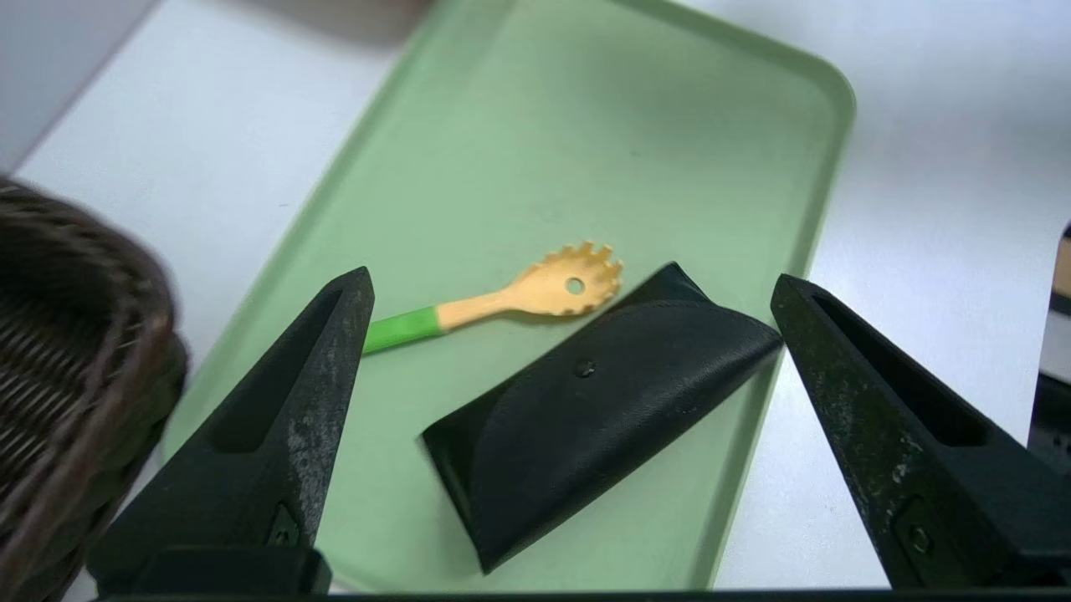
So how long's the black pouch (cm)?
16.1 centimetres
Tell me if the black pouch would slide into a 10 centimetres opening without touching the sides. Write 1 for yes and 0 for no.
1
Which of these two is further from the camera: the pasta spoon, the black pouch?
the pasta spoon
